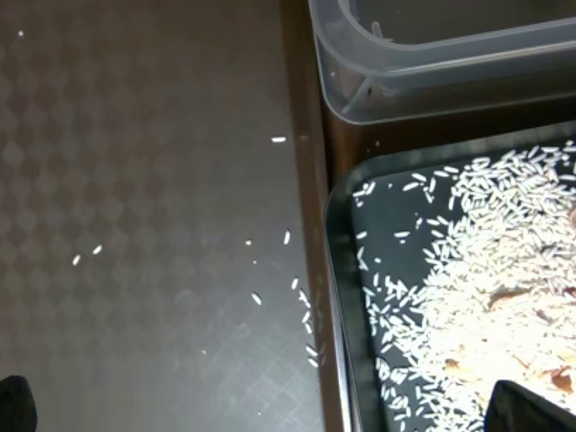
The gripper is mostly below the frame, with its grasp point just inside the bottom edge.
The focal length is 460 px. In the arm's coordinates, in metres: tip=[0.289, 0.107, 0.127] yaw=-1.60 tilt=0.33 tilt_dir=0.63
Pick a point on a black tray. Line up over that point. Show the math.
Black tray: pixel (386, 211)
Going straight down, the gripper lands at: (312, 278)
Gap right in the picture ≈ 0.033 m
Gap up in the picture ≈ 0.035 m
Picture right, in the arm's axes = (cos(yaw), sin(yaw)) = (cos(-1.60), sin(-1.60)) = (-0.029, -1.000)
Picture up, in the arm's axes = (-sin(yaw), cos(yaw)) = (1.000, -0.029)
Move = gap right * picture right + gap up * picture up = 0.033 * (-0.029, -1.000) + 0.035 * (1.000, -0.029) = (0.034, -0.034) m
New position = tip + move = (0.289, 0.107) + (0.034, -0.034) = (0.323, 0.073) m
Distance to move = sqrt(0.034^2 + (-0.034)^2) = 0.048 m
Lined up before the move (within 0.02 m)? 0.048 >= 0.02, so no
